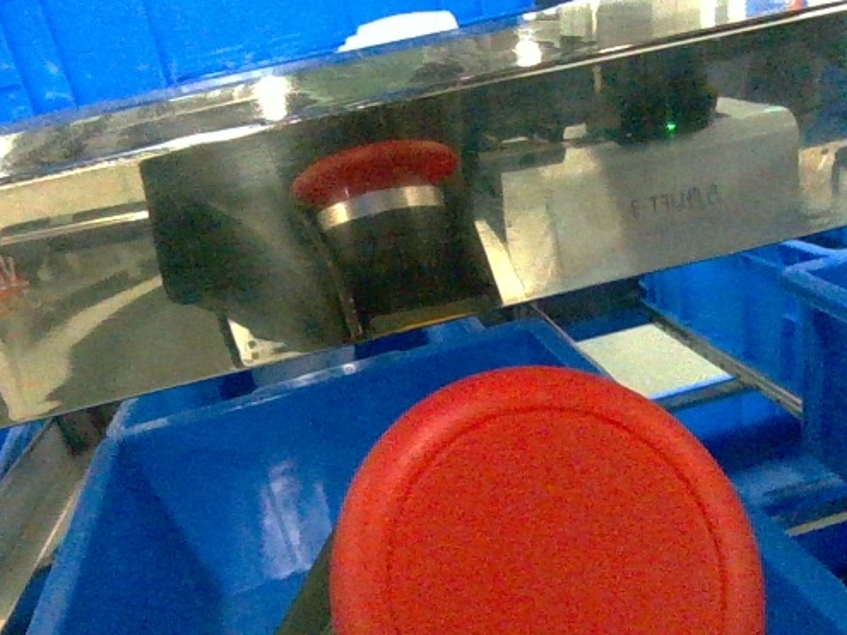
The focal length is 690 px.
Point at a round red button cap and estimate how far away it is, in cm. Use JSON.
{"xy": [546, 563], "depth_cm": 6.3}
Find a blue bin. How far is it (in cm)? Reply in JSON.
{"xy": [62, 14], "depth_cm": 43.8}
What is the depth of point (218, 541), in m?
0.57
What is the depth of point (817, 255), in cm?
61.4
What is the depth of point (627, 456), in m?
0.07
